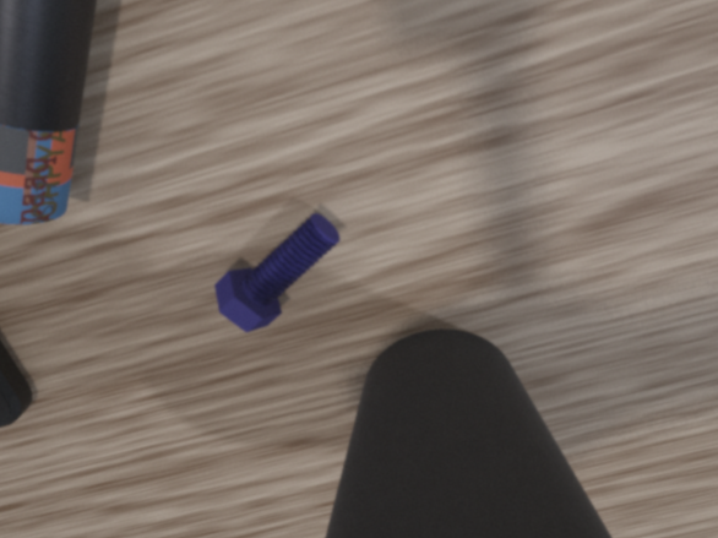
Q: Estimate the camera's range to the battery at (27, 59).
A: Maybe 92mm.
Q: Along the approach axis only, how far from the fingertips to the bolt at (273, 275)?
A: It's 23mm.
Q: Which way should you move, and how far in each direction, so you point directly at the cup at (458, 476)?
A: The offset is 4mm left and 28mm up.
Q: Range to the cup at (458, 476)?
A: The camera is 90mm from the cup at (458, 476).
Q: Does the battery at (27, 59) lie on the left-hand or right-hand side of the gripper?
A: Left, I think.
Q: How far forward along the gripper's pointing direction does point (114, 264) sit relative to the gripper's fingertips?
A: Approximately 33mm.
